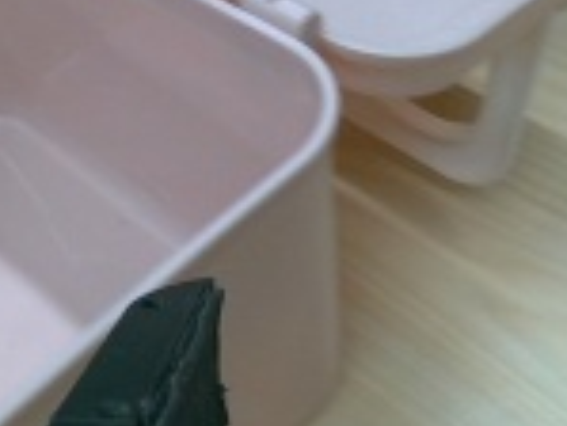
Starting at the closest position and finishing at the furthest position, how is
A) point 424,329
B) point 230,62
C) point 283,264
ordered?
point 283,264, point 230,62, point 424,329

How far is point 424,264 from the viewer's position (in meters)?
0.305

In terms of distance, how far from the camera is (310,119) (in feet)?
0.659

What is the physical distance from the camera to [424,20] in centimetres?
24.9

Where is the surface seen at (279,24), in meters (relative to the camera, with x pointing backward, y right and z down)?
(-0.198, 0.000, -0.044)

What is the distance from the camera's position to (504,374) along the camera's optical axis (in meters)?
0.274

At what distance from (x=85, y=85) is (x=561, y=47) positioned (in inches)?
8.23

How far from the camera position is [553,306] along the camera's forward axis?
288 millimetres

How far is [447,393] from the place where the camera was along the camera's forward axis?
0.271 metres

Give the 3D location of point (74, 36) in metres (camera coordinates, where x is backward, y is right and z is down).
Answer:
(-0.276, -0.066, -0.056)

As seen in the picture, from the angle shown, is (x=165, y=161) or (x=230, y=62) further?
(x=165, y=161)

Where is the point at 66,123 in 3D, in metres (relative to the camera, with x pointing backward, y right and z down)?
(-0.341, -0.086, -0.035)

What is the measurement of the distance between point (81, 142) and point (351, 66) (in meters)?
0.157

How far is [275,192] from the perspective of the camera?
169 millimetres

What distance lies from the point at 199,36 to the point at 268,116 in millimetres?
26

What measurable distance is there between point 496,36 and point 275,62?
6.9 cm

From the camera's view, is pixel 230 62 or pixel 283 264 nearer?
pixel 283 264

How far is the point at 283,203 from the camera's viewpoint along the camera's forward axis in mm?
174

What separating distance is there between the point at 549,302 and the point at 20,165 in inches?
8.69

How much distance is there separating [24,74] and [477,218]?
0.609 ft

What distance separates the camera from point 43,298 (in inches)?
12.29

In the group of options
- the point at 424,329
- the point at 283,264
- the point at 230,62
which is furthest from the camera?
the point at 424,329

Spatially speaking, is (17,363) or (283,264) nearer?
(283,264)
